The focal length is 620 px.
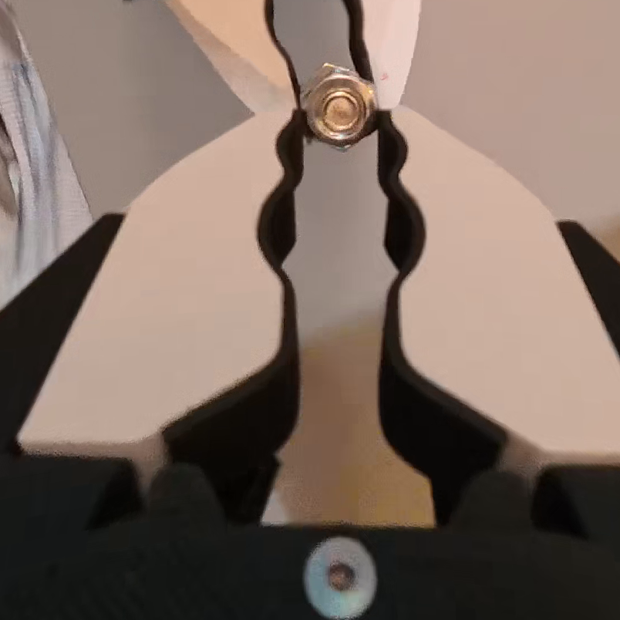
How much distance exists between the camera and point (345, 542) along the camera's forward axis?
60 millimetres

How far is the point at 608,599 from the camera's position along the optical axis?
56mm

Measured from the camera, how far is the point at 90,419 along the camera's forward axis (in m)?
0.073

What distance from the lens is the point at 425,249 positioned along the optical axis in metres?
0.090

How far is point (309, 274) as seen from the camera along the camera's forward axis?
1.030 feet
